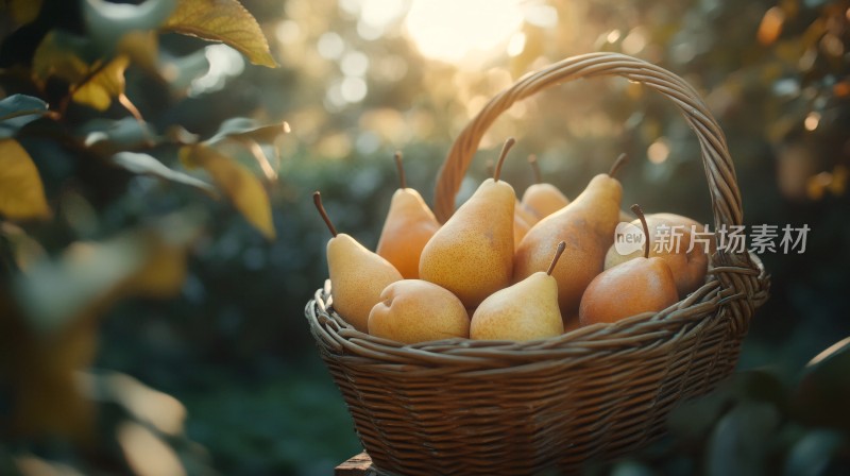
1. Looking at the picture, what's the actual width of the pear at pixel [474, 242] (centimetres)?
6.4 centimetres.
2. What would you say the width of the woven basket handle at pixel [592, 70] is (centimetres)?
20.3 centimetres.
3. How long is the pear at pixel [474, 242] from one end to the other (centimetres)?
13.1 centimetres.
